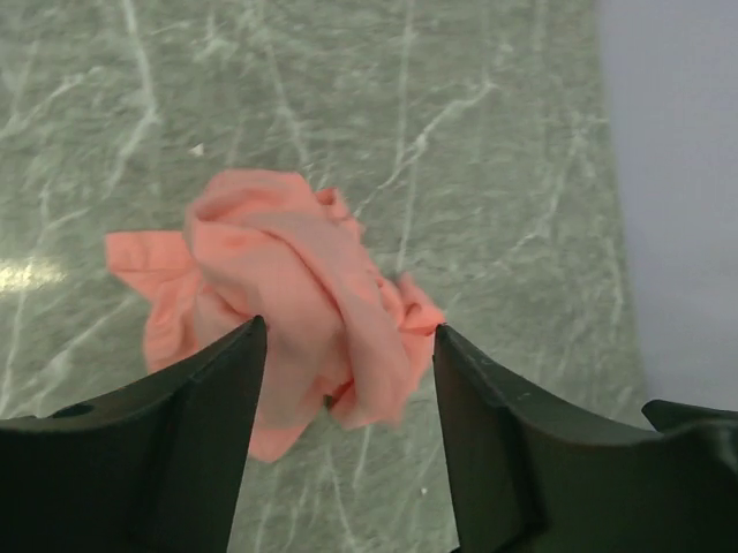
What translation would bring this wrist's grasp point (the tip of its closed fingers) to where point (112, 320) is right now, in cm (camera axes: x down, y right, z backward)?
(1.2, -17.8, -17.3)

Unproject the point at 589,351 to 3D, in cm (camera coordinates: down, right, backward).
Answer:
(9.9, 30.3, -61.1)

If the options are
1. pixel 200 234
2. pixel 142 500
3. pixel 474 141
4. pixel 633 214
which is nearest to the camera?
pixel 142 500

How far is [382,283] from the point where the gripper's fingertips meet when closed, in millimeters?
253

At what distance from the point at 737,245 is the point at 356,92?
0.530 m

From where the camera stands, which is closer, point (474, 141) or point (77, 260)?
point (77, 260)

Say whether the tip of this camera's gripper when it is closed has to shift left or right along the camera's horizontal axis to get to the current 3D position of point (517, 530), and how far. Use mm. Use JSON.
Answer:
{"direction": "right", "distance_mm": 29}

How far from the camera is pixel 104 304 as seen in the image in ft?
1.053

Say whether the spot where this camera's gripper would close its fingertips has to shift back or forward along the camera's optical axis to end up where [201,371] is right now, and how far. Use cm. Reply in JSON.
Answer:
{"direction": "back", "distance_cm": 5.2}

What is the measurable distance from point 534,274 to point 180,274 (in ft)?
1.356

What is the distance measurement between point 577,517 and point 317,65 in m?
0.442

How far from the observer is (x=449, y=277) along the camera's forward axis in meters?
0.490

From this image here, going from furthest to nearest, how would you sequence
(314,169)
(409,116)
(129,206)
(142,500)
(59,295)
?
1. (409,116)
2. (314,169)
3. (129,206)
4. (59,295)
5. (142,500)

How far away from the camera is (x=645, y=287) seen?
0.673 meters

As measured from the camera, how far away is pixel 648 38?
0.642 metres

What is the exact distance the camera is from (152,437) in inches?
2.82

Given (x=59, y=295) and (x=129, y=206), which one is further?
(x=129, y=206)

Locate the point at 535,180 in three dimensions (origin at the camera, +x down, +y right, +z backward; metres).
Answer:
(-0.127, 0.216, -0.577)

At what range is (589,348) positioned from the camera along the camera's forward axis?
2.007ft

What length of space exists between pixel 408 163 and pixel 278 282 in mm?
249

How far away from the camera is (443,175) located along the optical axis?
49.5 centimetres

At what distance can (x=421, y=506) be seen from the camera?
1.480ft

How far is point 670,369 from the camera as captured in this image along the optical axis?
659 mm

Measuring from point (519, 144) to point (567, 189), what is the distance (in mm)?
104

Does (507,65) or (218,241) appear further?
(507,65)

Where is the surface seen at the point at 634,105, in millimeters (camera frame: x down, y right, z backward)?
(-259, 397, -663)

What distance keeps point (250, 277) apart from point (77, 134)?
0.177 meters
